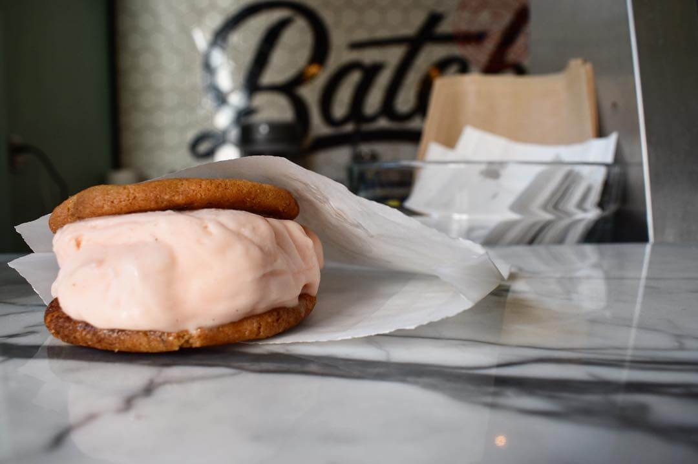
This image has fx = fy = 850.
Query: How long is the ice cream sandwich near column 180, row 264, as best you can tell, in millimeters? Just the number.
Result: 82
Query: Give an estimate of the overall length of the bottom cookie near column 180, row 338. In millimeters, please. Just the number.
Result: 80
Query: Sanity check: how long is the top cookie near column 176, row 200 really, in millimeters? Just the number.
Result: 76
